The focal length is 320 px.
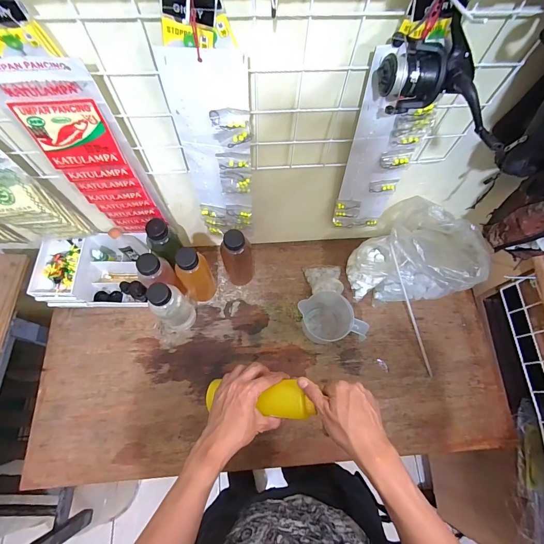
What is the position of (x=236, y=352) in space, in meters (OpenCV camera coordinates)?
(-0.081, 0.182, 0.711)

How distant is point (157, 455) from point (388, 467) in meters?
0.458

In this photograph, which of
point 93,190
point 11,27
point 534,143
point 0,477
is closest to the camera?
point 11,27

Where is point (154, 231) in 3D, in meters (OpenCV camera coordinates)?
(-0.224, -0.076, 0.602)

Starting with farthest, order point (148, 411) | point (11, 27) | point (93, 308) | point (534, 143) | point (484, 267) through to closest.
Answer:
1. point (93, 308)
2. point (148, 411)
3. point (484, 267)
4. point (534, 143)
5. point (11, 27)

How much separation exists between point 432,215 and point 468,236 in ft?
0.278

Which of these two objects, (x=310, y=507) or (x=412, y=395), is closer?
(x=310, y=507)

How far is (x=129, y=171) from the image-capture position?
479 millimetres

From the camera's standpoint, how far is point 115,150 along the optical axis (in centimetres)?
43.9

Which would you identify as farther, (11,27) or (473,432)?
(473,432)

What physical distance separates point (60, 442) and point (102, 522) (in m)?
0.736

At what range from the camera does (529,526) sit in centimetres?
66.2

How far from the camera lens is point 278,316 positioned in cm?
74.1

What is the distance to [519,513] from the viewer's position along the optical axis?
70.1 centimetres

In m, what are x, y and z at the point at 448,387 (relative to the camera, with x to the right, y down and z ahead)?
(0.383, 0.251, 0.685)

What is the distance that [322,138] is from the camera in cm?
49.5

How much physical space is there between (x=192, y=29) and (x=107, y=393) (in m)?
0.663

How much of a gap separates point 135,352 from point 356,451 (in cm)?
51.1

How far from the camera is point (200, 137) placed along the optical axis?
0.437m

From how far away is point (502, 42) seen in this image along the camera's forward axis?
379mm

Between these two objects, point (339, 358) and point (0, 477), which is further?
point (0, 477)

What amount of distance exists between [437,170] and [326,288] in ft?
1.073

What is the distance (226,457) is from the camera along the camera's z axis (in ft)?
1.394
